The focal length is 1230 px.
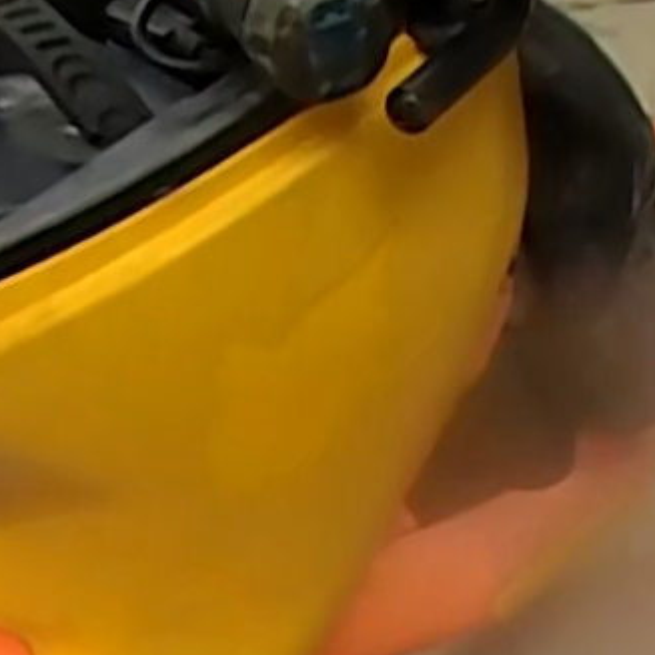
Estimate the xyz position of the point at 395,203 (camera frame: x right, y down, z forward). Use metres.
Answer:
(0.028, -0.050, 0.494)

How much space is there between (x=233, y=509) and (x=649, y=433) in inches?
14.47

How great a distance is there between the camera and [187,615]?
58.5 cm

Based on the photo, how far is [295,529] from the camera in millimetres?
624

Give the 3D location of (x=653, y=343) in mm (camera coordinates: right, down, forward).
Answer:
(205, 10, 761)

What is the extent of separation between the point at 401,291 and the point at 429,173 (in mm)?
82

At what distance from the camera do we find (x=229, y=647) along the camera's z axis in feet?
2.050

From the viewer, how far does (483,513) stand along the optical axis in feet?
2.507

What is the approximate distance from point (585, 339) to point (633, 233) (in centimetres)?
8.6

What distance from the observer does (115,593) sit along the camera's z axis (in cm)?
54.5

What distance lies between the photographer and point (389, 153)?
0.466 metres

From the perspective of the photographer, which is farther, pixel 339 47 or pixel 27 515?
pixel 27 515

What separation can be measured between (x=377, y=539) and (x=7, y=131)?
0.317 meters

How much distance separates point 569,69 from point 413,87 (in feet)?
0.689

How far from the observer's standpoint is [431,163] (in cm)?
48.7

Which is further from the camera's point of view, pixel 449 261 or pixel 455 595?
pixel 455 595

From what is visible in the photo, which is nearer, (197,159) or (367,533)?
(197,159)

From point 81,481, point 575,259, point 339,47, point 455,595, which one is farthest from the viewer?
point 455,595

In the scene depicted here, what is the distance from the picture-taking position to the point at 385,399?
0.629 m

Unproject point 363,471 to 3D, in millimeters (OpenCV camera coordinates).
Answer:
(20, 78, 658)

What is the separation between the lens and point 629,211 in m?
0.661

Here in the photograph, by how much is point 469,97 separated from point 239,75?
0.090 metres

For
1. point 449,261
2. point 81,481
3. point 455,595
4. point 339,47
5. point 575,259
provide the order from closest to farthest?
point 339,47 → point 81,481 → point 449,261 → point 575,259 → point 455,595
